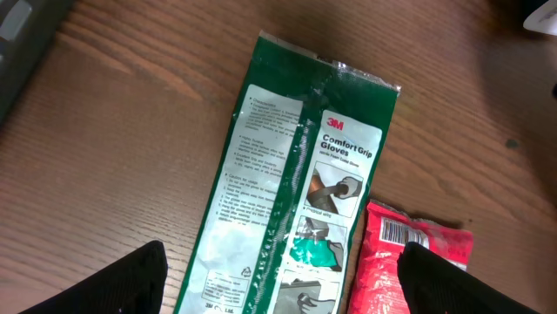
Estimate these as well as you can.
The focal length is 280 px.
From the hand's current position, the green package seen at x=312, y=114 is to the right.
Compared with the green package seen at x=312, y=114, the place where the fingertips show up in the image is lower.
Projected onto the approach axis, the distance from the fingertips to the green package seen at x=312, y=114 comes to 0.168m.
